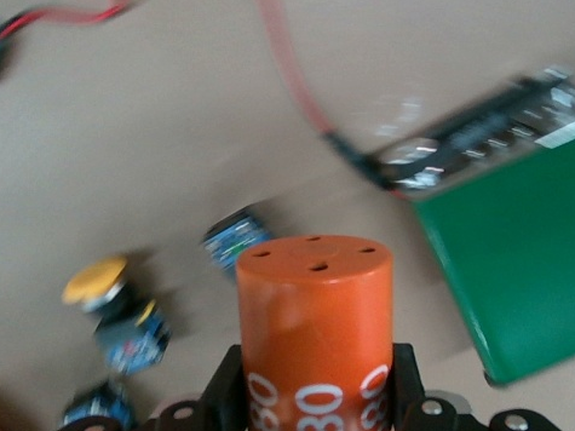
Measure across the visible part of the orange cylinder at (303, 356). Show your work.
Actual span ≈ 4.0 cm
Edge pixels: (243, 356), (391, 356)
Span in the image = 391 - 243 = 148 px
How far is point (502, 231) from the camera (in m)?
0.278
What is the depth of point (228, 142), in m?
0.315
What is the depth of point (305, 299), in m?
0.113
